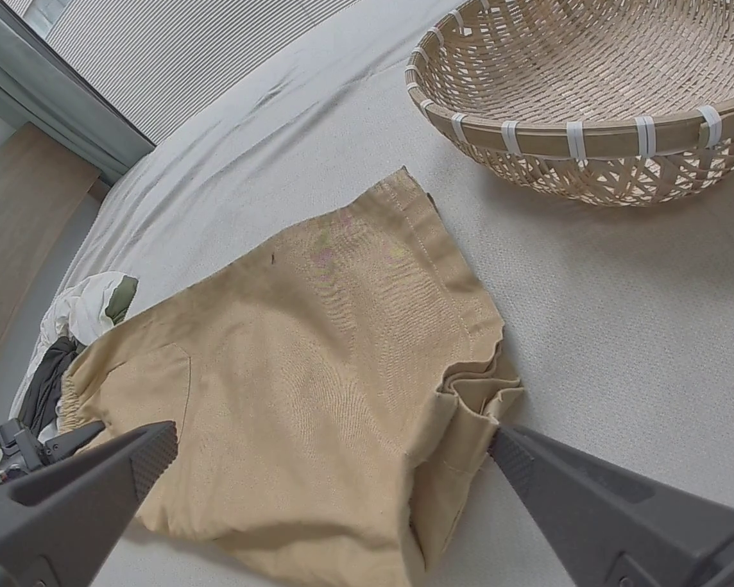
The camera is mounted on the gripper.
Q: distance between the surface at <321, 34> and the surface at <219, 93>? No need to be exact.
Around 56 centimeters.
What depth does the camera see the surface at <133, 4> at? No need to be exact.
It's about 72 centimeters away.
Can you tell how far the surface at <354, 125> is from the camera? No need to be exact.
36 centimeters from the camera.
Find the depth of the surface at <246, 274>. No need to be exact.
Looks like 26 centimeters.
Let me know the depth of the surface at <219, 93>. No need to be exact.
105 centimeters from the camera.
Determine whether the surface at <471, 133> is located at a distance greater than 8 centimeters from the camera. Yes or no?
Yes.
